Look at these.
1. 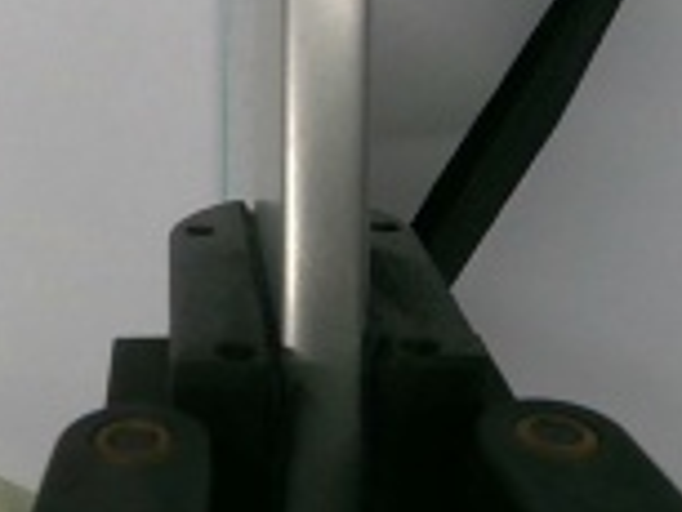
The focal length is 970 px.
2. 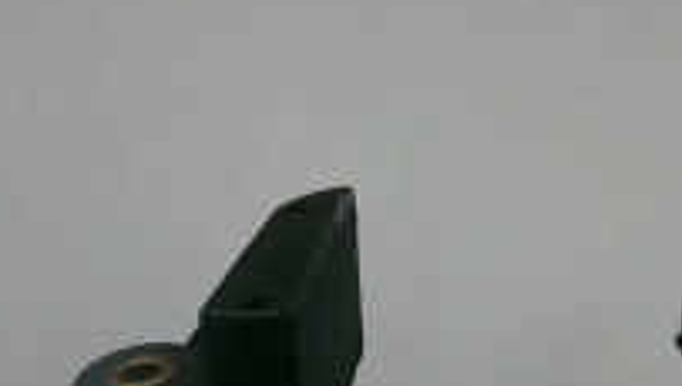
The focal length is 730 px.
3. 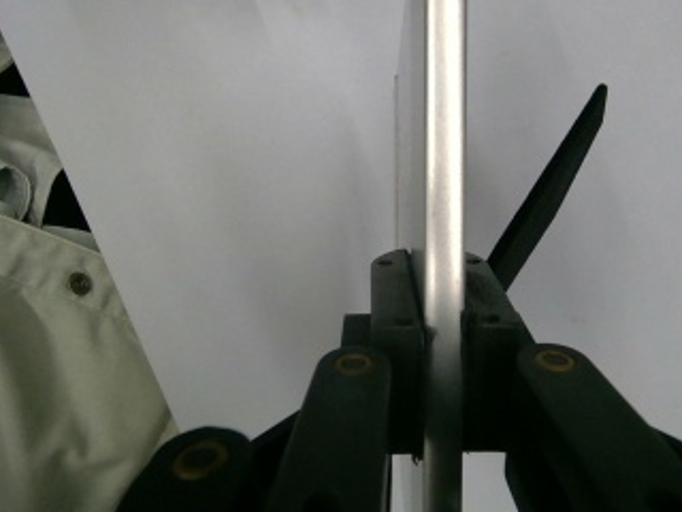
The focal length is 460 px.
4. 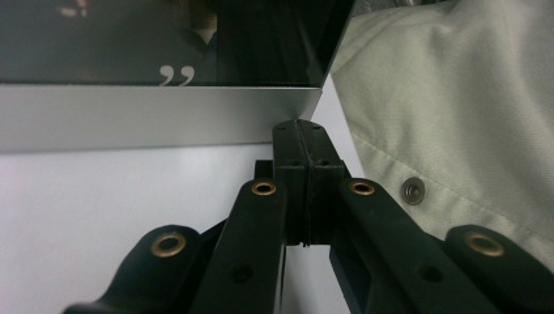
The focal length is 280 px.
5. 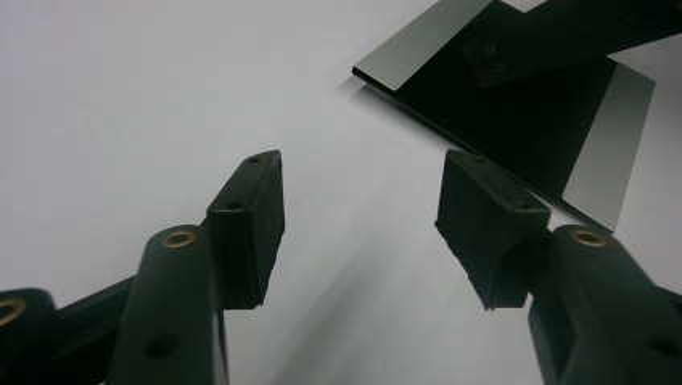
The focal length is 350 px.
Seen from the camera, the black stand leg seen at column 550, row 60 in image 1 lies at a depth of 21.2 cm.
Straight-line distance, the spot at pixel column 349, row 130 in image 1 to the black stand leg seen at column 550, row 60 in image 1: 14.5 cm.
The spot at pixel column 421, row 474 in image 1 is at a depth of 8.0 cm.
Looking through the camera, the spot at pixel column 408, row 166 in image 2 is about 24.5 cm away.
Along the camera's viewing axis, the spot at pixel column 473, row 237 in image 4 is 6.0 cm out.
